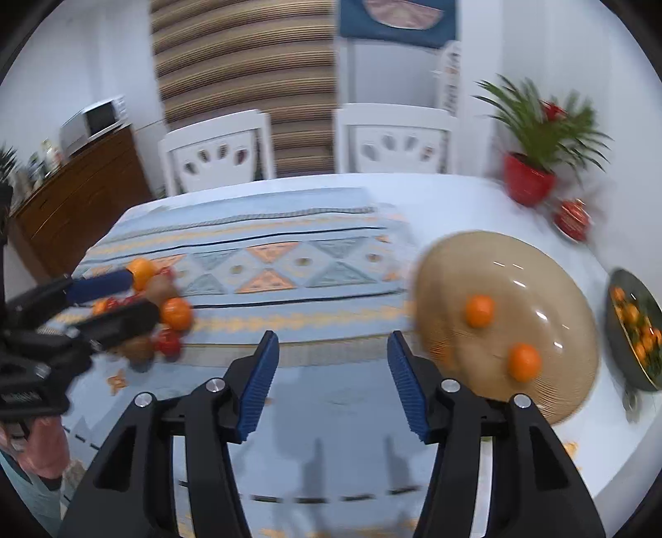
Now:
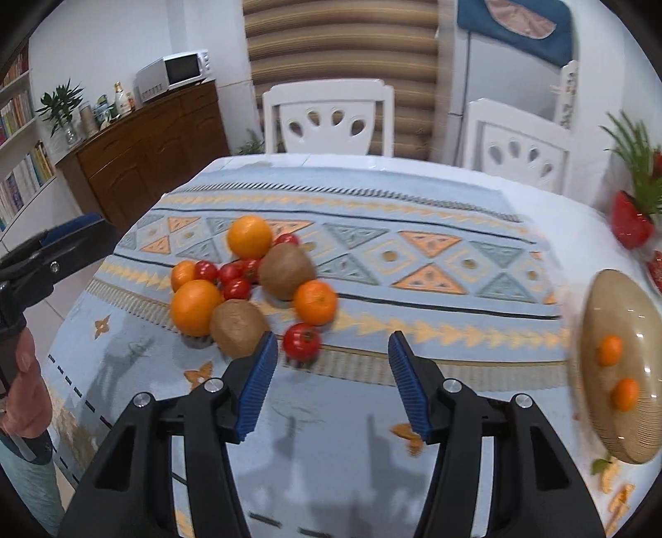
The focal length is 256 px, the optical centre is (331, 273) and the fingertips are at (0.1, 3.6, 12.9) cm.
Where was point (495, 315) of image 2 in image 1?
[324, 300]
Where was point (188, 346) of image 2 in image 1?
[108, 360]
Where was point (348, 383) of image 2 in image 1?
[200, 368]
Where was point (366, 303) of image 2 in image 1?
[215, 309]
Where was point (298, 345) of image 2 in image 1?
[162, 345]
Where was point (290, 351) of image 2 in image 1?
[163, 351]
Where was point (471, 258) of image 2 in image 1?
[305, 256]
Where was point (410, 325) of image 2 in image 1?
[246, 320]
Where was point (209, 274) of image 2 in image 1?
[115, 307]
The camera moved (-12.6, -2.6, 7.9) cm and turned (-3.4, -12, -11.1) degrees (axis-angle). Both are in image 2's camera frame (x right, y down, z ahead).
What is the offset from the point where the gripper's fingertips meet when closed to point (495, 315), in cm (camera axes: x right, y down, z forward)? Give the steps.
In image 1: (324, 300)
Lens distortion: too large to triangulate
Estimated depth ≈ 23.3 cm
Right of the camera ≈ 17.8 cm
Down from the camera ≈ 4.5 cm
Offset = (right, down, depth) − fingertips = (17.8, 4.5, 23.3) − (0.1, 3.6, 12.9) = (17.7, 0.9, 10.4) cm
Would closing now pinch that exact spot? no
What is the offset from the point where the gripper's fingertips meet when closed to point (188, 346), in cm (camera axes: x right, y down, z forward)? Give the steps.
In image 1: (108, 360)
Lens distortion: too large to triangulate
Estimated depth ≈ 23.4 cm
Right of the camera ≈ -15.3 cm
Down from the camera ≈ 7.7 cm
Offset = (right, down, depth) − fingertips = (-15.3, 7.7, 23.4) − (0.1, 3.6, 12.9) = (-15.4, 4.1, 10.5) cm
Would closing now pinch that exact spot? no
